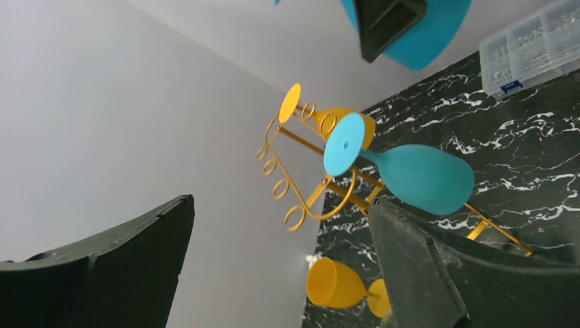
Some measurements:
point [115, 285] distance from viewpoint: 3.2 inches
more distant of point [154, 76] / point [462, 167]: point [154, 76]
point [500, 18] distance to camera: 22.5 inches
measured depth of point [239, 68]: 34.4 inches
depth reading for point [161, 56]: 29.7 inches
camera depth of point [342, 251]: 29.9 inches
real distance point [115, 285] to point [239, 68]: 33.9 inches
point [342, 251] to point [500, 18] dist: 24.0 inches
